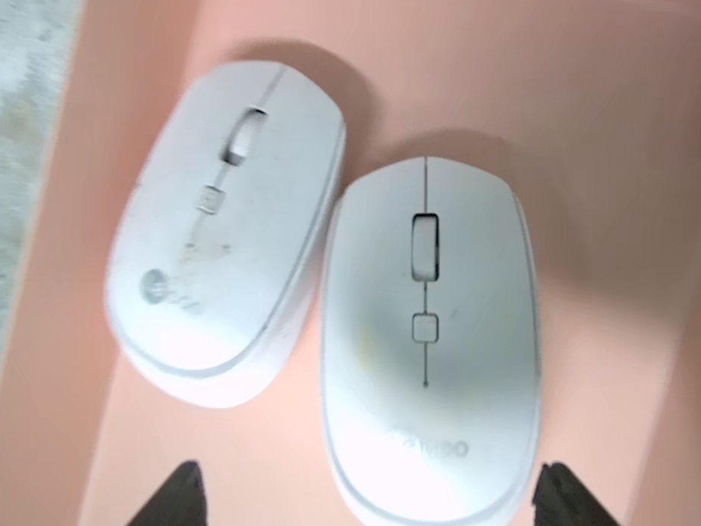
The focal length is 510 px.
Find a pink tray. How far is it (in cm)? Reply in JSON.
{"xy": [629, 34], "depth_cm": 14.8}
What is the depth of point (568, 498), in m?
0.084
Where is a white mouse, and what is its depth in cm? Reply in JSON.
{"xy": [429, 291], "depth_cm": 13.1}
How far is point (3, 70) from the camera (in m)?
0.194
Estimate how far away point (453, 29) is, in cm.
15.8
